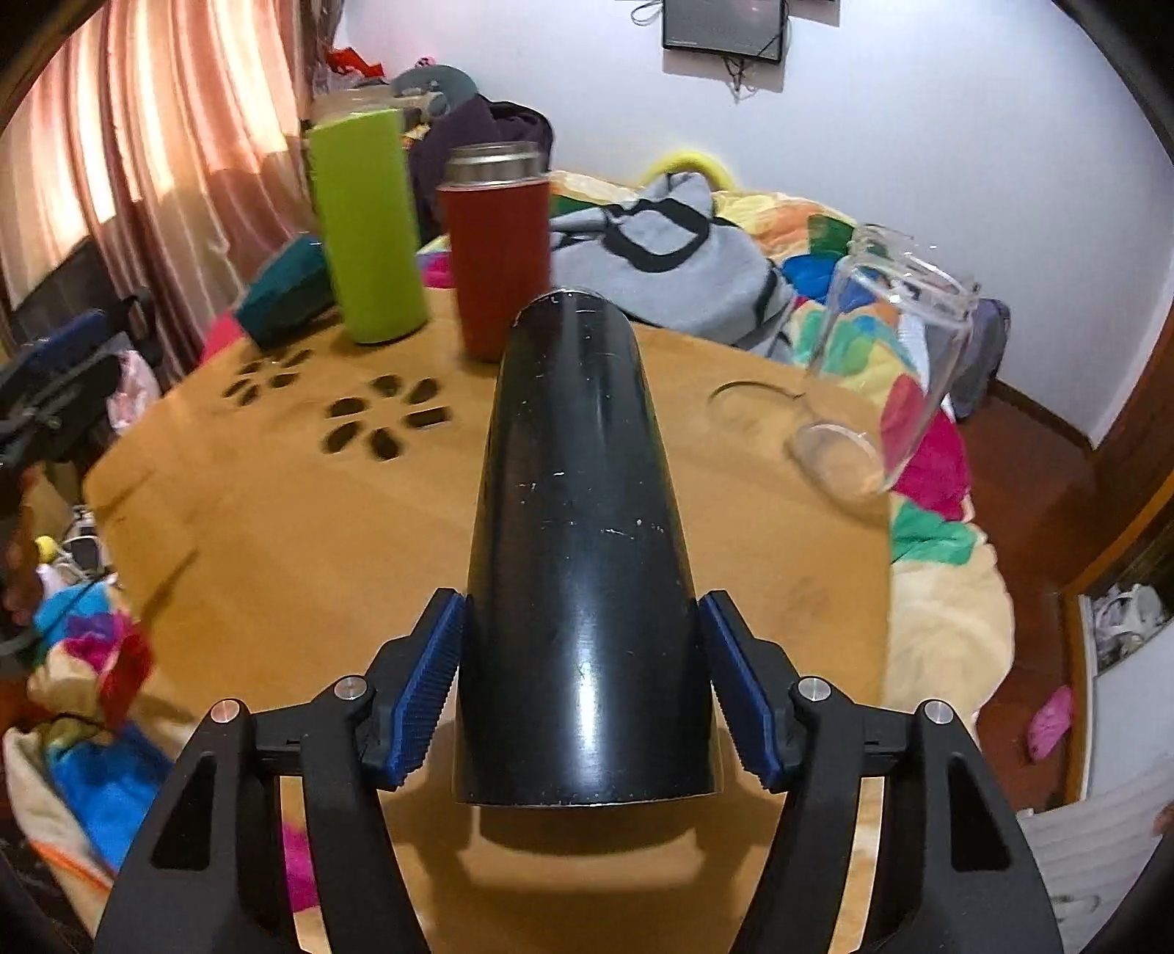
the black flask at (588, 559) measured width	5.6 centimeters
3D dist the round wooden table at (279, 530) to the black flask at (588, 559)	15.7 centimeters
